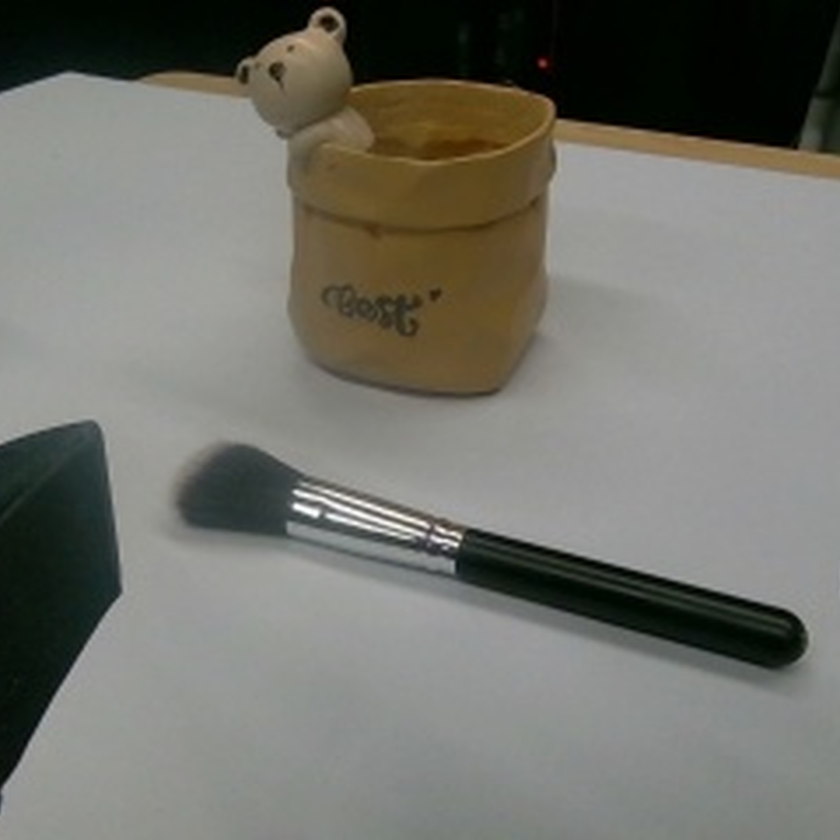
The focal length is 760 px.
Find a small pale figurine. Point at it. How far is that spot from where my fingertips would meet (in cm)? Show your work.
Where the fingertips would meet: at (471, 463), depth ≈ 11.2 cm
Small pale figurine: at (295, 75), depth ≈ 19.2 cm
Forward = object depth − fingertip depth = 19.2 − 11.2 = 8.0 cm
Right of the fingertips ≈ -3.8 cm
Down from the fingertips ≈ -9.4 cm
Total distance = √(forward² + right² + down²) = √(8.0² + (-3.8)² + (-9.4)²) = 12.9 cm
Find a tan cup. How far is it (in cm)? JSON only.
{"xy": [421, 211], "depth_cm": 19.8}
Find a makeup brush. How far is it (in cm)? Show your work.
Position in the image: (246, 495)
Edges: (185, 476), (804, 629)
Apparent size = √((804 − 185)² + (629 − 476)²) = 638 px
Real size ≈ 14.7 cm
Distance = focal length × real size / apparent size = 760 × 14.7 / 638 = 17.5 cm
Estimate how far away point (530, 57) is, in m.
1.94
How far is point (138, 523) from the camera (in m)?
0.20
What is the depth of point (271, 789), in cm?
14.6
